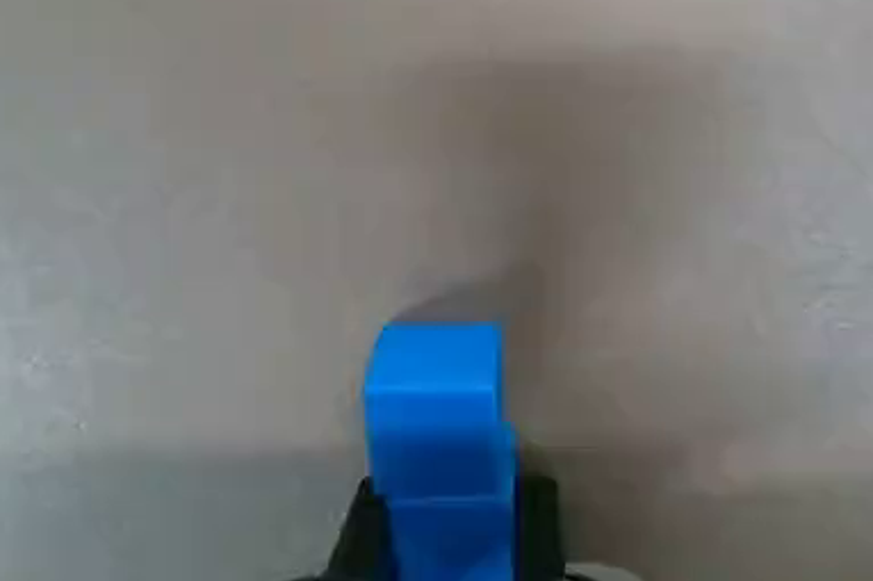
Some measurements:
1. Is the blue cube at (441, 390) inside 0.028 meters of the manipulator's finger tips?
Nope.
